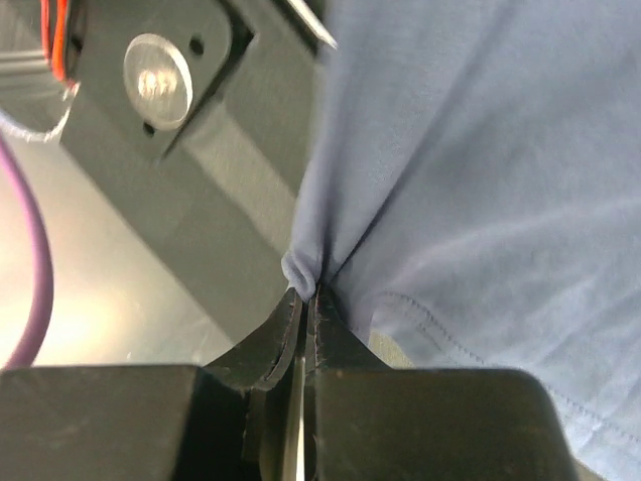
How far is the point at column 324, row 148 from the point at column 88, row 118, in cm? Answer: 11.2 centimetres
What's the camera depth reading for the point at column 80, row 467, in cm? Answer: 2.9 centimetres
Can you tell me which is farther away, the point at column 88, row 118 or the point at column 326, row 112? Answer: the point at column 88, row 118
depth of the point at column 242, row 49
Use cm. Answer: 12.5 centimetres
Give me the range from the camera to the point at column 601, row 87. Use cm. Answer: 9.1 centimetres
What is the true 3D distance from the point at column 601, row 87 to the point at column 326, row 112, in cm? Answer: 7.0 centimetres
